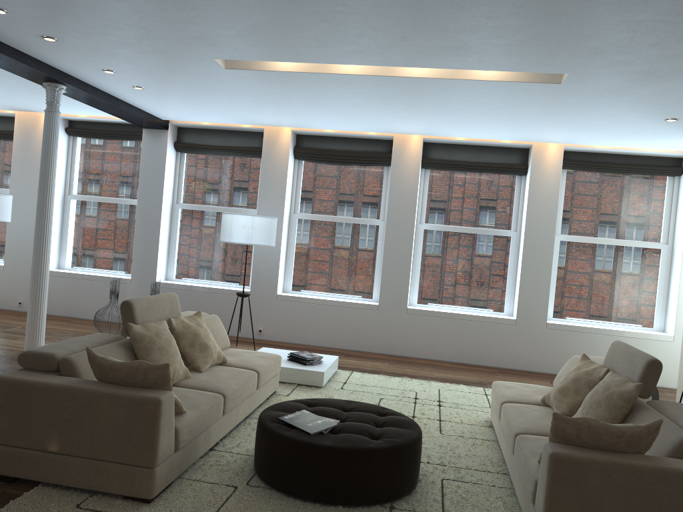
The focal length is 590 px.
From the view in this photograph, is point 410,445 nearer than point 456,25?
Yes

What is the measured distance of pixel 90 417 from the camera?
3147 mm

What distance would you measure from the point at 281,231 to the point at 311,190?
2.61 ft

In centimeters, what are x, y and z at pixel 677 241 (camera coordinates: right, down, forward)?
(439, -19, 773)

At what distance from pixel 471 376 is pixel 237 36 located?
4771 millimetres

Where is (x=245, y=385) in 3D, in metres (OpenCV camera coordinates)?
(-0.73, 0.99, 4.52)

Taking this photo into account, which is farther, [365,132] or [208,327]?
[365,132]

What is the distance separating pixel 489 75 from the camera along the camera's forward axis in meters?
5.13

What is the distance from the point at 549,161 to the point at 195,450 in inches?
237

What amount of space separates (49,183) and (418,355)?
500 centimetres

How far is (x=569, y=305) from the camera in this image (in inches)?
318

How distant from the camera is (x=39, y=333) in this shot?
20.8ft

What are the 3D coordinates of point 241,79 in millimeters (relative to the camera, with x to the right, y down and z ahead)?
(-985, -1737, 5803)

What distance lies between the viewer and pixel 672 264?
7.82 meters

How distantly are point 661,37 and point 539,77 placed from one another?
1.29 metres

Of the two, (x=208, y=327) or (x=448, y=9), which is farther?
(x=208, y=327)

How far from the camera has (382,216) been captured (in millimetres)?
8492

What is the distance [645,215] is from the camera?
313 inches

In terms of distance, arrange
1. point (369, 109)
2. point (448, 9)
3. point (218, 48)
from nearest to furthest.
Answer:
point (448, 9), point (218, 48), point (369, 109)

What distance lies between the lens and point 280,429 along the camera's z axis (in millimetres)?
3494

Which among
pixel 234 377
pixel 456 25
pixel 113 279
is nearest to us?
pixel 456 25

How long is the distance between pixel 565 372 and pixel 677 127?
3.07 meters

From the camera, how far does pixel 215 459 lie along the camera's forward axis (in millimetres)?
3812
